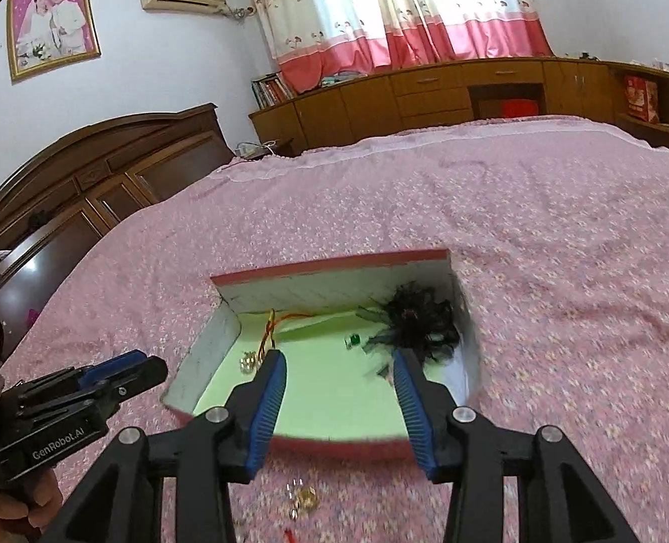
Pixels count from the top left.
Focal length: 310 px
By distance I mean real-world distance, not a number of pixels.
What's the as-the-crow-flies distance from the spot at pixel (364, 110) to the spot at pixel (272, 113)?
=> about 0.731 m
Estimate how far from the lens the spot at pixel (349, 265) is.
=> about 0.293 m
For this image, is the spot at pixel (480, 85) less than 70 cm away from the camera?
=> no
